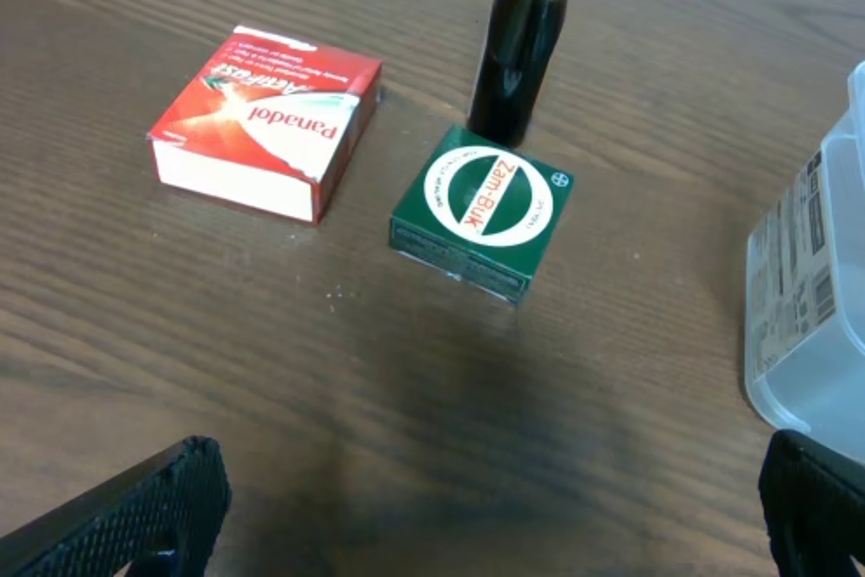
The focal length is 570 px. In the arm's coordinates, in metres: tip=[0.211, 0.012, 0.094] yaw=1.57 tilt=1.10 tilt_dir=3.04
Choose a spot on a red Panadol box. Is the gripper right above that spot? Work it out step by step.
Red Panadol box: pixel (257, 131)
Spot straight below the gripper: (409, 563)
Gap right in the image ≈ -0.079 m
Gap up in the image ≈ 0.153 m
Image right, in the arm's axes = (cos(yaw), sin(yaw)) = (cos(1.57), sin(1.57)) = (0.001, 1.000)
Image up, in the arm's axes = (-sin(yaw), cos(yaw)) = (-1.000, 0.001)
Move = gap right × image right + gap up × image up = -0.079 × (0.001, 1.000) + 0.153 × (-1.000, 0.001) = (-0.153, -0.079) m
New position = tip + move = (0.211, 0.012) + (-0.153, -0.079) = (0.058, -0.067) m
Length of the move = √((-0.153)² + (-0.079)²) = 0.172 m
Lined up (within 0.02 m)? 0.172 ≥ 0.02, so no
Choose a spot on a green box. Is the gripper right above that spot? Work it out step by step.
Green box: pixel (478, 211)
Spot straight below the gripper: (409, 563)
Gap right in the image ≈ 0.015 m
Gap up in the image ≈ 0.128 m
Image right, in the arm's axes = (cos(yaw), sin(yaw)) = (cos(1.57), sin(1.57)) = (0.001, 1.000)
Image up, in the arm's axes = (-sin(yaw), cos(yaw)) = (-1.000, 0.001)
Move = gap right × image right + gap up × image up = 0.015 × (0.001, 1.000) + 0.128 × (-1.000, 0.001) = (-0.128, 0.015) m
New position = tip + move = (0.211, 0.012) + (-0.128, 0.015) = (0.083, 0.027) m
Length of the move = √((-0.128)² + 0.015²) = 0.129 m
Lined up (within 0.02 m)? 0.129 ≥ 0.02, so no
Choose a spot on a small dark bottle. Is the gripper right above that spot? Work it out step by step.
Small dark bottle: pixel (529, 11)
Spot straight below the gripper: (409, 563)
Gap right in the image ≈ 0.025 m
Gap up in the image ≈ 0.197 m
Image right, in the arm's axes = (cos(yaw), sin(yaw)) = (cos(1.57), sin(1.57)) = (0.001, 1.000)
Image up, in the arm's axes = (-sin(yaw), cos(yaw)) = (-1.000, 0.001)
Move = gap right × image right + gap up × image up = 0.025 × (0.001, 1.000) + 0.197 × (-1.000, 0.001) = (-0.197, 0.025) m
New position = tip + move = (0.211, 0.012) + (-0.197, 0.025) = (0.014, 0.037) m
Length of the move = √((-0.197)² + 0.025²) = 0.199 m
Lined up (within 0.02 m)? 0.199 ≥ 0.02, so no
